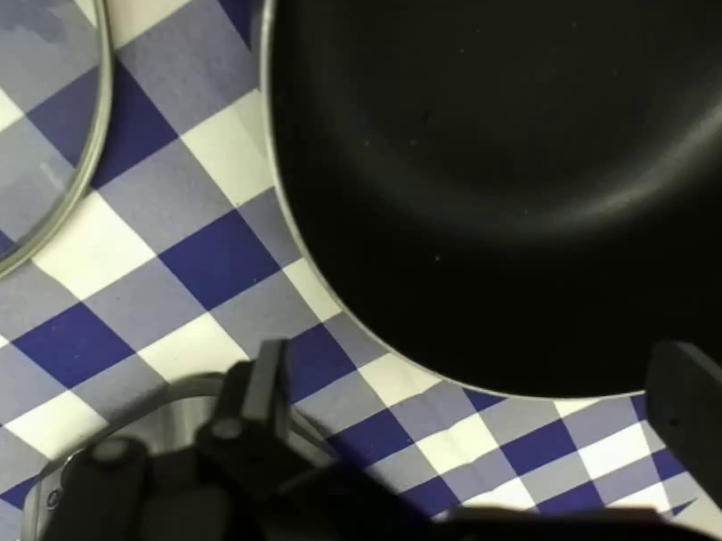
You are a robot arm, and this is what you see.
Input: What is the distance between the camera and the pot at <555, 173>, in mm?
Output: About 323 millimeters.
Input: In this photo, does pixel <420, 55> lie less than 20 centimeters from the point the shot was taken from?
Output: no
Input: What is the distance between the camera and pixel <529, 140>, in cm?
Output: About 31.1 centimeters.
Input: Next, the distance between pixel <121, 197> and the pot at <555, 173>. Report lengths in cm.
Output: Somewhere around 20.5 centimeters.
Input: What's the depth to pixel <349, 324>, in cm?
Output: The depth is 35.9 centimeters.
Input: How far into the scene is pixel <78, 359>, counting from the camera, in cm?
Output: Approximately 33.6 centimeters.
